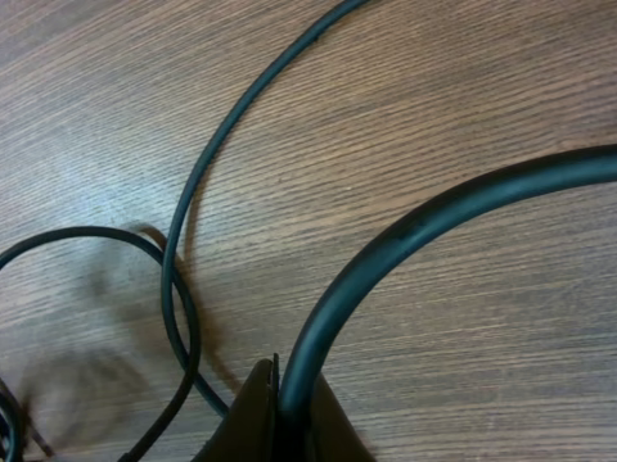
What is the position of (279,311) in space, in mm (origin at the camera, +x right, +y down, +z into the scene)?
(-14, 39, 202)

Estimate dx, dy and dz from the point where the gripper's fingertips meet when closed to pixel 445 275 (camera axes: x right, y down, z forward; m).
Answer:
(0.064, -0.015, 0.088)

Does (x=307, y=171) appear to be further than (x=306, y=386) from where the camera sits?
Yes

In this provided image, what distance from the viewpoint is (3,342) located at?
246mm

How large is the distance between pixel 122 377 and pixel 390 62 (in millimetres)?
213

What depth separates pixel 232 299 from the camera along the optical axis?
208 millimetres

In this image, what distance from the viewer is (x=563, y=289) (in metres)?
0.172

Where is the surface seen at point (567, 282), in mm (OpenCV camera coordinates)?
(104, 21, 172)

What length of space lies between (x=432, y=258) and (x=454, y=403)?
64 mm

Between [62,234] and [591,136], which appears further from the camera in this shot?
[62,234]

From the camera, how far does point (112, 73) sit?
0.727 ft

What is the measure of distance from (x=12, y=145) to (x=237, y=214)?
0.153 meters

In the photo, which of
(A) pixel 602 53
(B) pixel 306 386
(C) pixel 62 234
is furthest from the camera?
(C) pixel 62 234

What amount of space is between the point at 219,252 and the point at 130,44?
0.122 m

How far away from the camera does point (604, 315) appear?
169mm

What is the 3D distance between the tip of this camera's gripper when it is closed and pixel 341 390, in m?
0.111

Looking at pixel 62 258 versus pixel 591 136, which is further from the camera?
pixel 62 258

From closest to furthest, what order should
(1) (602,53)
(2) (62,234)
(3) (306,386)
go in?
(3) (306,386) → (1) (602,53) → (2) (62,234)

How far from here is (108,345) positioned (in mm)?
227

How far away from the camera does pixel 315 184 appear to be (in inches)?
7.72

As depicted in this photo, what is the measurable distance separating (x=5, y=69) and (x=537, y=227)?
29.9cm

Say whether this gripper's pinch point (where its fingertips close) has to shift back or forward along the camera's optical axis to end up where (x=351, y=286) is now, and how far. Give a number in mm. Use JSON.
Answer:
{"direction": "back", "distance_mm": 22}

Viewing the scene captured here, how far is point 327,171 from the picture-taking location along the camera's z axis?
0.638ft

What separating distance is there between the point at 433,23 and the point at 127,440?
26.2 centimetres

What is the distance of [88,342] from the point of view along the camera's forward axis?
9.08 inches

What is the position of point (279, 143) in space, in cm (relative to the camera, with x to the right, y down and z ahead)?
(-1.4, -4.2, 20.0)

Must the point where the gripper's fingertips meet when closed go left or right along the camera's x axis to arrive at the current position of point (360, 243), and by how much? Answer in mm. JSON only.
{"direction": "right", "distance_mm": 28}
